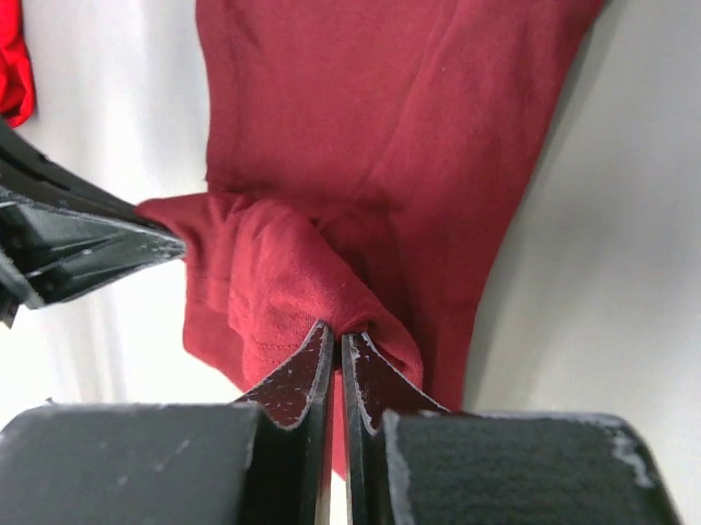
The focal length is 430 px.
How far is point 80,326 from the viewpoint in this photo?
0.552m

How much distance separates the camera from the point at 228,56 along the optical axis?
10.34 inches

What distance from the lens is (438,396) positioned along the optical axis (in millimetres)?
214

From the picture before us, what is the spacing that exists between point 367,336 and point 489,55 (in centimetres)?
11.9

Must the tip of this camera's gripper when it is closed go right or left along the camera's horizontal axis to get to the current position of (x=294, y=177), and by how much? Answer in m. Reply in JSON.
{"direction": "left", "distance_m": 0.029}

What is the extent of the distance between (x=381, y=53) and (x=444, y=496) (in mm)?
208

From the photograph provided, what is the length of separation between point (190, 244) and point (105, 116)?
0.762 ft

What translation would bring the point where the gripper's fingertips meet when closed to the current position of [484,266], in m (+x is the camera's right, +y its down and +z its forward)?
(0.063, -0.020, 0.041)

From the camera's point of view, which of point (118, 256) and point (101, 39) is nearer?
point (118, 256)

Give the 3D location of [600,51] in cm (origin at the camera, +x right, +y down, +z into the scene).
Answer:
(9.1, -7.8, 15.4)

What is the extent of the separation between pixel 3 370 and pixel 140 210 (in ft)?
2.318

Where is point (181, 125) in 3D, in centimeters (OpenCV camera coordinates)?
(-12.8, -10.7, 32.3)

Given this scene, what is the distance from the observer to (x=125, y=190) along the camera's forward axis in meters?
0.399

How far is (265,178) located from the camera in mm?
261

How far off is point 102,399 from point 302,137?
1.649ft

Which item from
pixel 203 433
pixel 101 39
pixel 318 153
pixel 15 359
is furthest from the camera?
pixel 15 359

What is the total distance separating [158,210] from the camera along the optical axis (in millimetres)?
245

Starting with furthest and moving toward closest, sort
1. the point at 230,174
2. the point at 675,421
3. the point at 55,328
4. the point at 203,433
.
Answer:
1. the point at 55,328
2. the point at 230,174
3. the point at 675,421
4. the point at 203,433

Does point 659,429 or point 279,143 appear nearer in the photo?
point 659,429

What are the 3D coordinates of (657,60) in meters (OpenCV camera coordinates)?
(0.105, -0.070, 0.145)

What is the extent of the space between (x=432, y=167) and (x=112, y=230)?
170mm

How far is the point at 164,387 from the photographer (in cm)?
43.2

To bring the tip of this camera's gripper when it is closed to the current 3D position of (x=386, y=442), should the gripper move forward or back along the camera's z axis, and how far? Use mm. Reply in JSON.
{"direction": "back", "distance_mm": 114}

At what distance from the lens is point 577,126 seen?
6.45 inches

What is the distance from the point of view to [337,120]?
0.738 feet

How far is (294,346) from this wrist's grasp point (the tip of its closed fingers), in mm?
26
